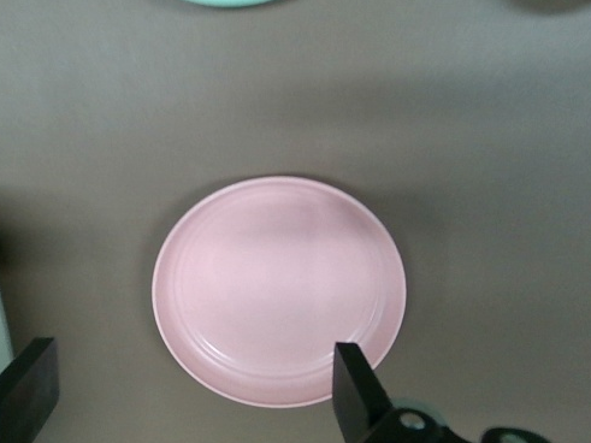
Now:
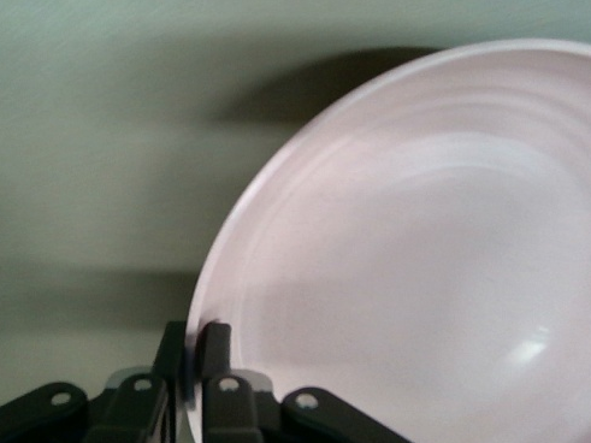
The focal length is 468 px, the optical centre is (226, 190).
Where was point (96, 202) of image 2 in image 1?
[125, 204]
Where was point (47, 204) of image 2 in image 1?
[103, 207]
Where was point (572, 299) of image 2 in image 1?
[361, 233]
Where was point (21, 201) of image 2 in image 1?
[91, 206]
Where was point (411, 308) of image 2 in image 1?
[281, 245]
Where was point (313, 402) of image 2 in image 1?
on the gripper
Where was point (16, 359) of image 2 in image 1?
[91, 288]
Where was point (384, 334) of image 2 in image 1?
[270, 259]
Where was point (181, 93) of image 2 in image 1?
[159, 151]
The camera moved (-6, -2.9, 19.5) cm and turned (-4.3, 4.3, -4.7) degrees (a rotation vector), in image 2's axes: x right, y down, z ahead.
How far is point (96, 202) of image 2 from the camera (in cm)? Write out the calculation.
In image 1: (125, 204)
Lens distortion: small
Corrected for the turn = (125, 204) rotated by (4.3, -4.3, 4.7) degrees = (88, 159)
Parallax in y = 159 − 202 = -43 px
Pixels from centre = 159 − 190 = -31 px
Depth = (focal length × move down − pixels from centre × move ahead) ÷ parallax = (468 × (-2.9) − (-31) × 19.5) ÷ (-43) = (-1357.2 − (-604.5)) ÷ (-43) = -752.7 ÷ (-43) = 17.5 cm
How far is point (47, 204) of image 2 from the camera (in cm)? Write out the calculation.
In image 1: (103, 207)
Lens distortion: small
Corrected for the turn = (103, 207) rotated by (4.3, -4.3, 4.7) degrees = (65, 160)
Parallax in y = 160 − 204 = -44 px
Pixels from centre = 160 − 190 = -30 px
Depth = (focal length × move down − pixels from centre × move ahead) ÷ parallax = (468 × (-2.9) − (-30) × 19.5) ÷ (-44) = (-1357.2 − (-585)) ÷ (-44) = -772.2 ÷ (-44) = 17.6 cm
